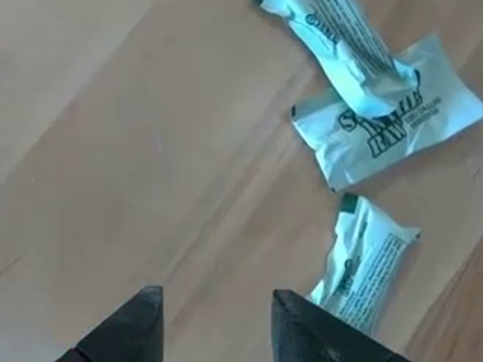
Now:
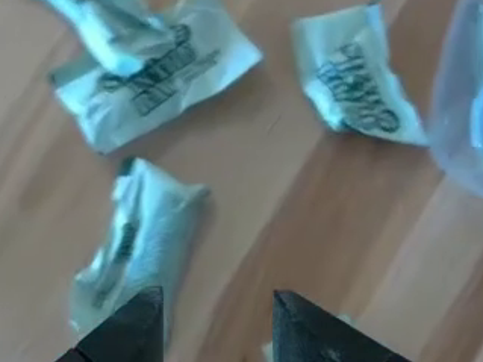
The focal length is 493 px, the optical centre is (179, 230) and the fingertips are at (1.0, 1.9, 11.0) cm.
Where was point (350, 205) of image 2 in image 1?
out of view
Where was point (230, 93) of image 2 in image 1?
[452, 142]
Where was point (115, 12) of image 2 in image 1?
[364, 54]
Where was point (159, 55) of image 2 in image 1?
[399, 100]
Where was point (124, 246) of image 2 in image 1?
[343, 281]
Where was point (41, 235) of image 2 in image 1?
[266, 263]
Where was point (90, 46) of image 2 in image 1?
[335, 83]
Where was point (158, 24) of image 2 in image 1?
[404, 72]
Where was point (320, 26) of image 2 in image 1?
out of view
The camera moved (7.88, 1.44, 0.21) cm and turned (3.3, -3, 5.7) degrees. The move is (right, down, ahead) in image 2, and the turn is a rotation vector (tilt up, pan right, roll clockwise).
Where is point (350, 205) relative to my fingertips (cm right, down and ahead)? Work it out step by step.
Match in image 1: out of view, so can't triangulate
Depth: about 16.4 cm
Right of the camera = (x - centre x) * depth / focal length = (350 - 179) * 16.4 / 493 = 5.7 cm
Down from the camera = (y - centre y) * depth / focal length = (205 - 230) * 16.4 / 493 = -0.8 cm
Offset = (right, down, depth) - fingertips = (5.7, -0.8, 16.4) - (1.0, 1.9, 11.0) = (4.7, -2.7, 5.4) cm
Between the fingers? no
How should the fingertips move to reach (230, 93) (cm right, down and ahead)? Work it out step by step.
Match in image 1: (452, 142)
Lens distortion: small
With the camera's turn undone = (452, 142) rotated by (-3.3, 3, -5.7) degrees = (475, 140)
Shift in x = 475 - 230 = 245 px
Pixels from centre = 475 - 179 = 296 px
Depth = (focal length * move right - pixels from centre * move ahead) / shift = (493 * 7.88 - 296 * 0.21) / 245 = (3884.84 - 62.16) / 245 = 3822.68 / 245 = 15.6 cm
Right of the camera = (x - centre x) * depth / focal length = (230 - 179) * 15.6 / 493 = 1.6 cm
Down from the camera = (y - centre y) * depth / focal length = (93 - 230) * 15.6 / 493 = -4.3 cm
Offset = (right, down, depth) - fingertips = (1.6, -4.3, 15.6) - (1.0, 1.9, 11.0) = (0.6, -6.2, 4.6) cm
Between the fingers? no
